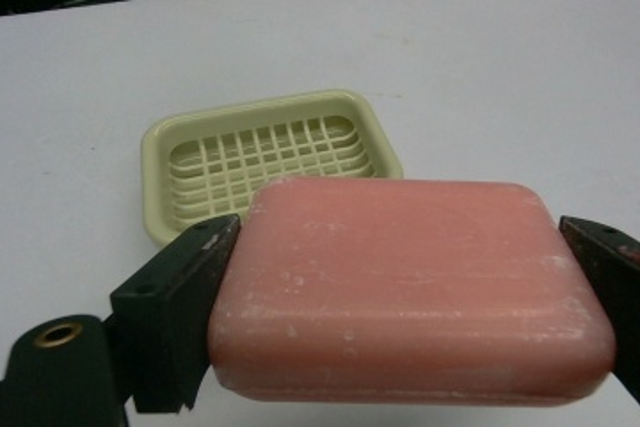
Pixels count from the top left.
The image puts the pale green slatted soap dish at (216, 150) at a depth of 8.6 inches.
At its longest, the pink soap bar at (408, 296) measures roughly 2.8 inches.
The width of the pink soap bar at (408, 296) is 1.9 inches.
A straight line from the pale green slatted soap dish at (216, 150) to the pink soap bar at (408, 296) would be 7.1 inches long.
